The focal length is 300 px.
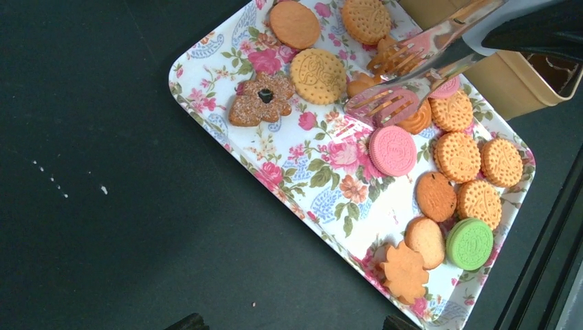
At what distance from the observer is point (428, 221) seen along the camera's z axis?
252 millimetres

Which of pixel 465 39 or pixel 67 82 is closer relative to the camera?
pixel 465 39

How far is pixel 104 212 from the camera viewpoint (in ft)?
0.610

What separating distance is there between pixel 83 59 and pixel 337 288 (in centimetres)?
23.9

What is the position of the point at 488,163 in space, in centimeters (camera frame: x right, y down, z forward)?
(18.5, -0.4, 28.2)

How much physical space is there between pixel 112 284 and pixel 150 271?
22mm

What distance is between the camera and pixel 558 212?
1.040ft

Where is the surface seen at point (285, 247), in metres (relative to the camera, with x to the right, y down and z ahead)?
(-0.006, 0.059, 0.218)

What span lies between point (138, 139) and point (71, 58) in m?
0.068

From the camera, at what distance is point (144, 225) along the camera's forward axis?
19.2 cm

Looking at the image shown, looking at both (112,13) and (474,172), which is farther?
(474,172)

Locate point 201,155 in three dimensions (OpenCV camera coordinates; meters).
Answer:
(-0.065, -0.008, 0.211)

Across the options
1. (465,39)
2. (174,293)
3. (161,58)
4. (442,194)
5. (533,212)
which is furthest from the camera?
(533,212)

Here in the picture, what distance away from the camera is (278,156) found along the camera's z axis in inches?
8.91

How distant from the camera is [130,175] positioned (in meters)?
0.194

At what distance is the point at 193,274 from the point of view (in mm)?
196

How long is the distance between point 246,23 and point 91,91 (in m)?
0.120

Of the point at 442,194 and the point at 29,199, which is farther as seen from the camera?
the point at 442,194

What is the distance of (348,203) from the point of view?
23.8cm

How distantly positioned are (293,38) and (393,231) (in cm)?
17.7

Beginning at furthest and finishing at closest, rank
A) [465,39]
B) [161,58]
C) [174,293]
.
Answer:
1. [161,58]
2. [174,293]
3. [465,39]

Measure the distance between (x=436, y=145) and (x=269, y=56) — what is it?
0.168m

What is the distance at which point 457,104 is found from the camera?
0.281 meters
